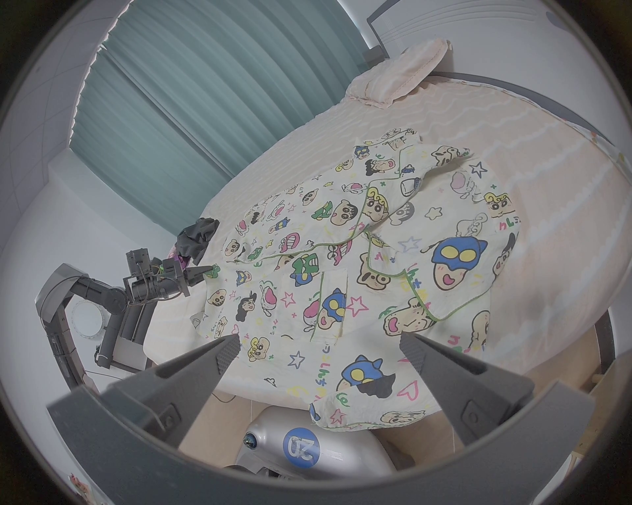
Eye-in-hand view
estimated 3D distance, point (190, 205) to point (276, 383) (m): 2.31
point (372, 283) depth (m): 0.18
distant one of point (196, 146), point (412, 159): point (196, 146)
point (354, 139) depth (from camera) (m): 0.43
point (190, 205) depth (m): 1.78
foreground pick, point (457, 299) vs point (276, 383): point (457, 299)
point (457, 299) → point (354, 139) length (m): 0.48
